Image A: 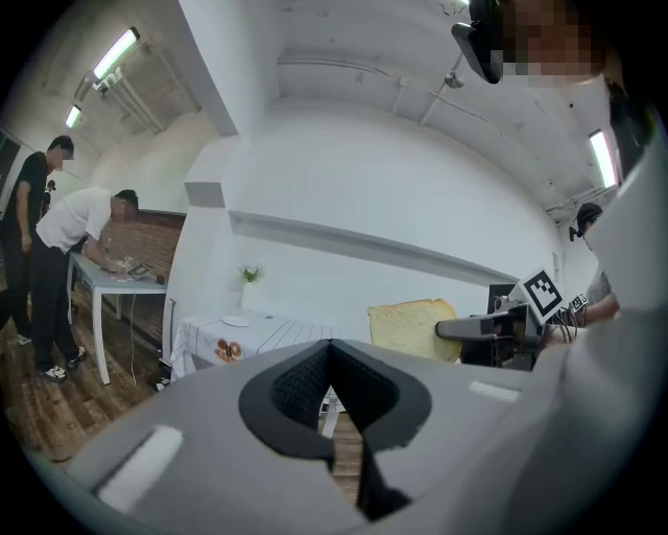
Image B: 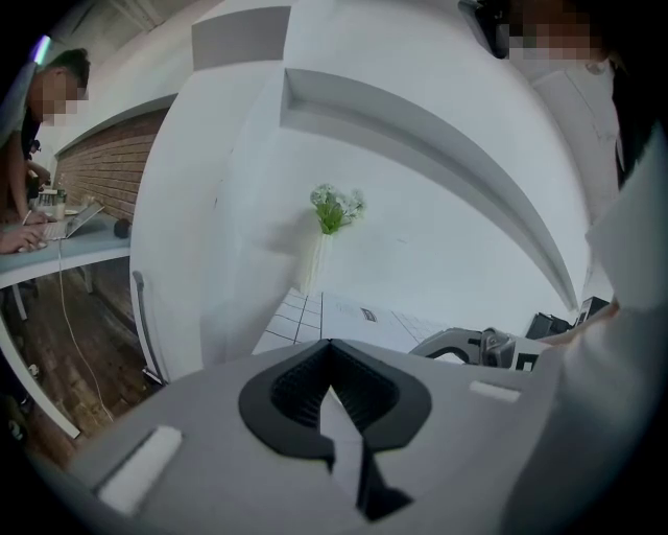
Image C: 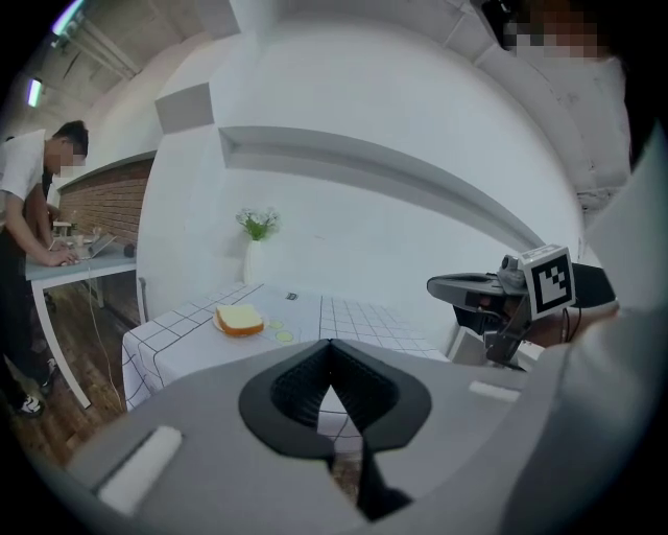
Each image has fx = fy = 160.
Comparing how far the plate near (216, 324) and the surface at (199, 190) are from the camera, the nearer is the plate near (216, 324).
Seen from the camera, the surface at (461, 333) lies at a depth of 0.8m.
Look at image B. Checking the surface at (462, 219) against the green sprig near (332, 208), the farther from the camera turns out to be the surface at (462, 219).
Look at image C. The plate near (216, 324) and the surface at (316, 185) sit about 0.7m from each other.
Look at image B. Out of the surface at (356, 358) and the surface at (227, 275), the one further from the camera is the surface at (227, 275).
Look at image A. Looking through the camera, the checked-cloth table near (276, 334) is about 0.8m away.
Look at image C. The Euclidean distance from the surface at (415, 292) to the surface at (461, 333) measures 0.5m.
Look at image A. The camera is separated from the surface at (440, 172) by 1.3m.
